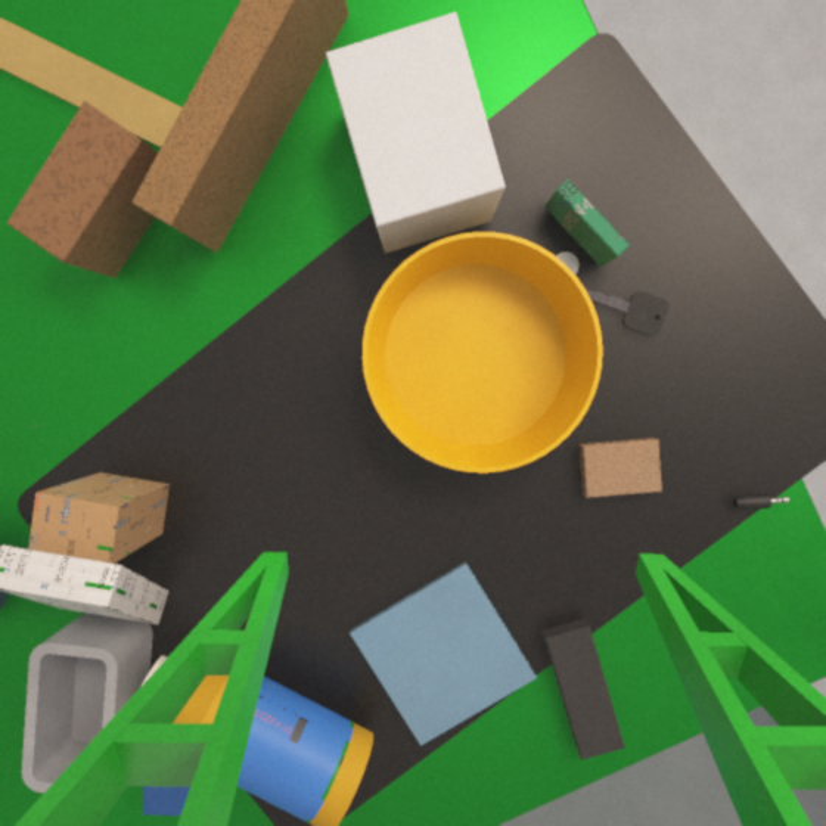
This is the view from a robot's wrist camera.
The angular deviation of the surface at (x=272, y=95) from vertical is 0 degrees.
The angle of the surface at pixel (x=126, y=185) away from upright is 0 degrees.
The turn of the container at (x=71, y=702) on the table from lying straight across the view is 84 degrees.
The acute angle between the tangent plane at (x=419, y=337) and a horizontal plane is 0 degrees.
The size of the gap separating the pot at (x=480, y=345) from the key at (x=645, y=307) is 2.2 centimetres.
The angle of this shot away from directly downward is 4 degrees.
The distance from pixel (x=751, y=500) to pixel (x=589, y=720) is 18.6 centimetres.
